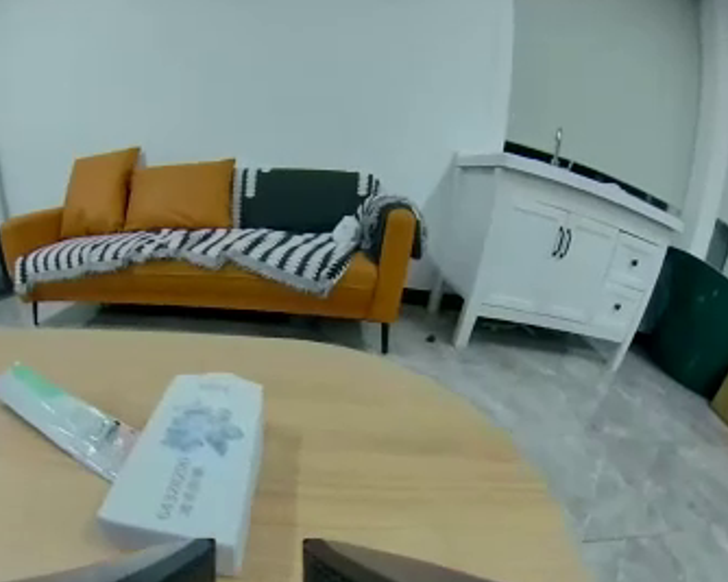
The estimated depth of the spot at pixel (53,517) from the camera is 10.1 cm.
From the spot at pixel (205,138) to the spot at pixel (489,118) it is 139.4 cm.
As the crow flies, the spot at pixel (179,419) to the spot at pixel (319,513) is 9.9 cm.
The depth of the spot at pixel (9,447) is 13.0 cm.
